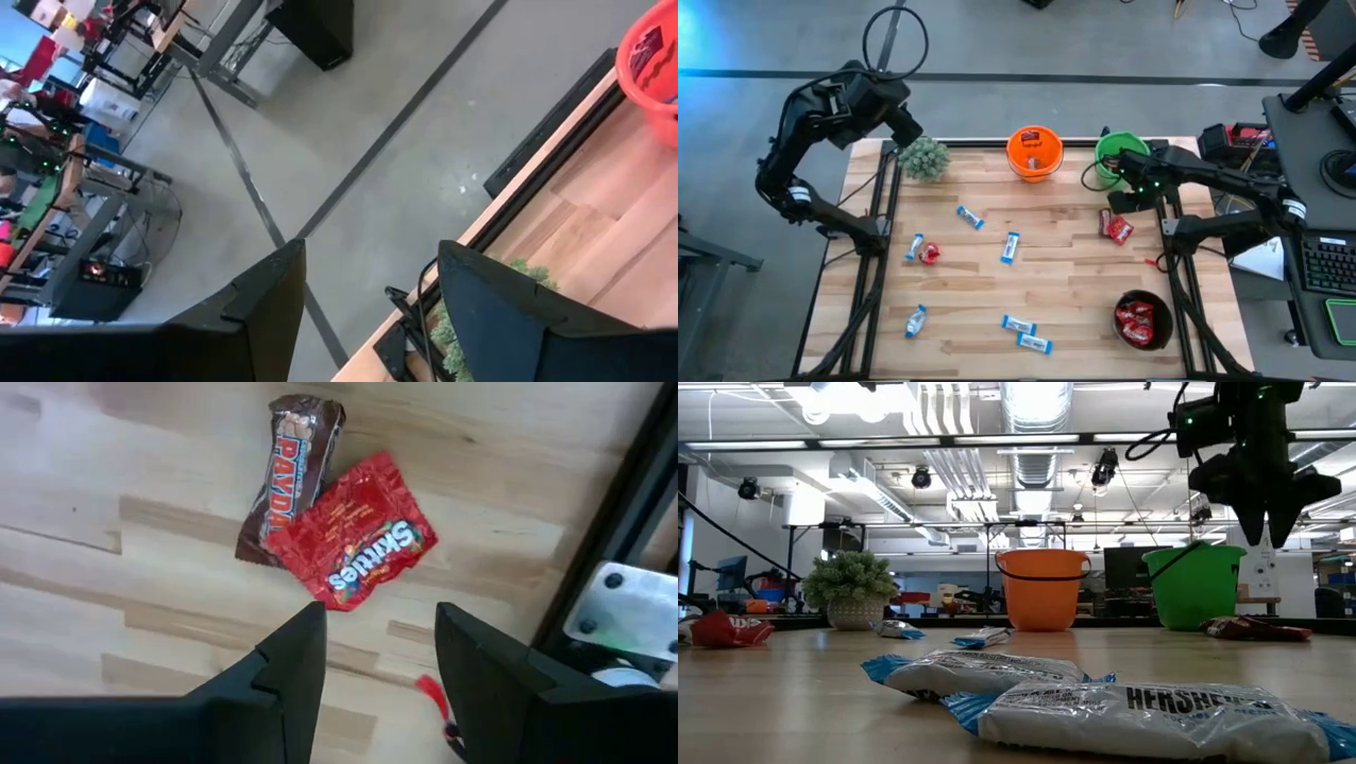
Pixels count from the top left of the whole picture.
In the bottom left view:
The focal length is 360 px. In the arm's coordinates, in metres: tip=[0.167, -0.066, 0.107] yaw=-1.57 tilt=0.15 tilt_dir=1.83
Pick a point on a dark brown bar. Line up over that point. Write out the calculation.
Dark brown bar: pixel (292, 474)
Spot straight below the gripper: (401, 519)
Gap right in the image ≈ -0.055 m
Gap up in the image ≈ 0.029 m
Image right, in the arm's axes = (cos(yaw), sin(yaw)) = (cos(-1.57), sin(-1.57)) = (0.001, -1.000)
Image up, in the arm's axes = (-sin(yaw), cos(yaw)) = (1.000, 0.001)
Move = gap right · image right + gap up · image up = -0.055 · (0.001, -1.000) + 0.029 · (1.000, 0.001) = (0.029, 0.055) m
New position = tip + move = (0.167, -0.066) + (0.029, 0.055) = (0.196, -0.011) m
Length of the move = √(0.029² + 0.055²) = 0.062 m
Lined up before the move (within 0.02 m)? 0.062 ≥ 0.02, so no
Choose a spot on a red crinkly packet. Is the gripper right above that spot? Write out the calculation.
Red crinkly packet: pixel (362, 553)
Spot straight below the gripper: (401, 519)
Gap right in the image ≈ -0.021 m
Gap up in the image ≈ -0.019 m
Image right, in the arm's axes = (cos(yaw), sin(yaw)) = (cos(-1.57), sin(-1.57)) = (0.001, -1.000)
Image up, in the arm's axes = (-sin(yaw), cos(yaw)) = (1.000, 0.001)
Move = gap right · image right + gap up · image up = -0.021 · (0.001, -1.000) + (-0.019) · (1.000, 0.001) = (-0.019, 0.021) m
New position = tip + move = (0.167, -0.066) + (-0.019, 0.021) = (0.148, -0.045) m
Length of the move = √((-0.019)² + 0.021²) = 0.028 m
Lined up (within 0.02 m)? 0.028 ≥ 0.02, so no
